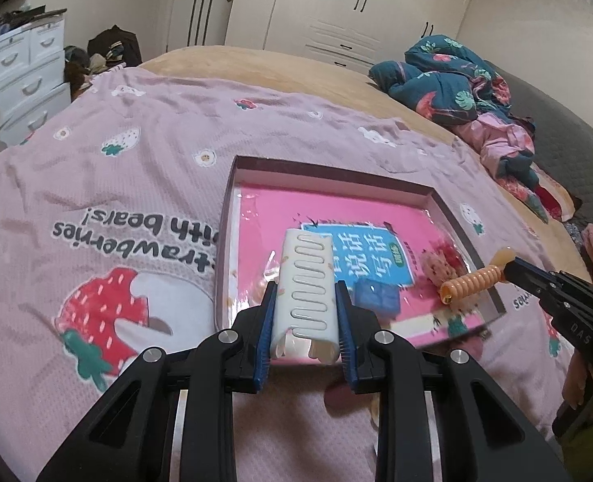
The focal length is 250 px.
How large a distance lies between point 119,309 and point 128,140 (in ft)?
0.863

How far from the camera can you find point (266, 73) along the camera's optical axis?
764mm

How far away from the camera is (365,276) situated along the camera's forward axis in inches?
10.01

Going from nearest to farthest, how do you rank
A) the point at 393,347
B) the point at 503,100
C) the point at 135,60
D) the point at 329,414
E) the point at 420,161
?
the point at 393,347 < the point at 329,414 < the point at 420,161 < the point at 503,100 < the point at 135,60

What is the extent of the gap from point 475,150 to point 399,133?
0.604 metres

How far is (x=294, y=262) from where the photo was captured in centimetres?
12.0

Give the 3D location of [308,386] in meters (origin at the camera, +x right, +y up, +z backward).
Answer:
(0.008, -0.109, -0.166)

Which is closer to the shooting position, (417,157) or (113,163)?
(113,163)

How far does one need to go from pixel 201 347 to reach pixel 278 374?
0.116m

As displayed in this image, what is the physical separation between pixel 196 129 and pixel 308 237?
1.058ft

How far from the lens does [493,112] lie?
75.1 cm

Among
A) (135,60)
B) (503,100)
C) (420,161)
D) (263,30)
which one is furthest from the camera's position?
(263,30)

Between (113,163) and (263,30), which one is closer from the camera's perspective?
(113,163)

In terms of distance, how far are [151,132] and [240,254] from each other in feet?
0.848

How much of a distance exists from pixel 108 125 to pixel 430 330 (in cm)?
54.9

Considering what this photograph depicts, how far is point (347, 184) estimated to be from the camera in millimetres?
330

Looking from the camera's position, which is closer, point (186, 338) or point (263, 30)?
point (186, 338)

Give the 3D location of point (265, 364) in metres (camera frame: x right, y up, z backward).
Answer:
(-0.010, -0.041, -0.076)

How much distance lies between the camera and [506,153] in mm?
608

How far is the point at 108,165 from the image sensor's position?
0.252 m

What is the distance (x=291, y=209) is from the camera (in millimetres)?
294

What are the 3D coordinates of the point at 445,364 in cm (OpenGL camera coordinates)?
(4.5, -3.9, -6.1)

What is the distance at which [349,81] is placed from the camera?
41.08 inches
